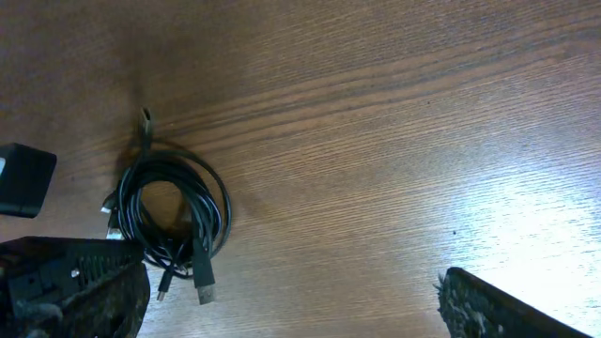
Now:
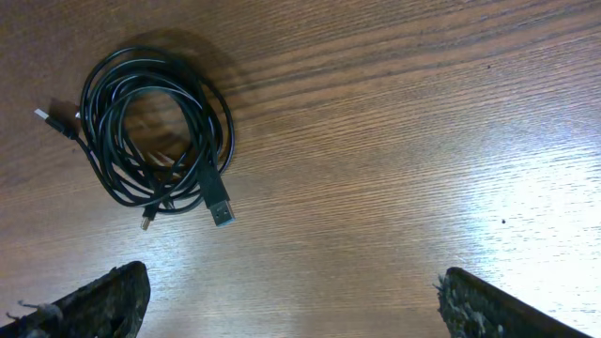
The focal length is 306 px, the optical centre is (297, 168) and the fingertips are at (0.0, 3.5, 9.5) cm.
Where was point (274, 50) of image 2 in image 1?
[254, 90]
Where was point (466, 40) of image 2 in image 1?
[408, 82]
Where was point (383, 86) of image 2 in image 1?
[345, 119]
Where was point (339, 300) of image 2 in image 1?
[316, 314]
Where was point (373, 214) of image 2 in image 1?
[343, 230]
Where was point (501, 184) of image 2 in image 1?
[449, 199]
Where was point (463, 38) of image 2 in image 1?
[406, 80]
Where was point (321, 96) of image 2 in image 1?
[294, 127]
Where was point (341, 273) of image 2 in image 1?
[317, 287]
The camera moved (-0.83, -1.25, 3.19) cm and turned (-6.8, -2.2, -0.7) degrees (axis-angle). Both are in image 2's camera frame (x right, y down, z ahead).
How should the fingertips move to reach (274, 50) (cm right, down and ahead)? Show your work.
Same point in image 1: (254, 90)
Lens distortion: small
With the camera's turn undone = (254, 90) rotated by (6.8, 2.2, 0.7) degrees = (266, 50)
Parallax in x = 266 - 274 = -8 px, too small to triangulate
Depth ≈ 19.7 cm
Right of the camera = (x - centre x) × depth / focal length = (274 - 297) × 19.7 / 306 = -1.5 cm
Down from the camera = (y - centre y) × depth / focal length = (50 - 168) × 19.7 / 306 = -7.6 cm
Offset = (right, down, depth) - fingertips = (-1.5, -7.6, 19.7) - (0.0, 3.5, 9.5) = (-1.5, -11.1, 10.2) cm
Would the fingertips close on that exact spot? no
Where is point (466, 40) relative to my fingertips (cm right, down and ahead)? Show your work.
Same point in image 1: (408, 82)
Lens distortion: small
With the camera's turn undone = (408, 82) rotated by (6.8, 2.2, 0.7) degrees = (428, 41)
Parallax in x = 428 - 466 = -38 px
Pixels from centre = 428 - 297 = 131 px
Depth = (focal length × move right - pixels from centre × move ahead) / parallax = (306 × (-0.83) - 131 × 3.19) / (-38) = (-253.98 - 417.89) / (-38) = -671.87 / (-38) = 17.7 cm
Right of the camera ≈ 9.9 cm
Down from the camera ≈ -7.5 cm
Offset = (right, down, depth) - fingertips = (9.9, -7.5, 17.7) - (0.0, 3.5, 9.5) = (9.9, -11.0, 8.2) cm
Would the fingertips close on that exact spot? no
